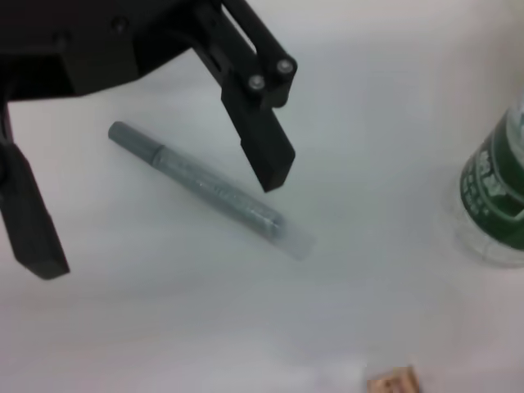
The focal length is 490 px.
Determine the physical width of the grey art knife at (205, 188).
Roughly 1.7 centimetres.
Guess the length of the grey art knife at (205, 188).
Roughly 13.0 centimetres.
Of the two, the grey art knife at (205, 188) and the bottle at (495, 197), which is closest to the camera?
The bottle.
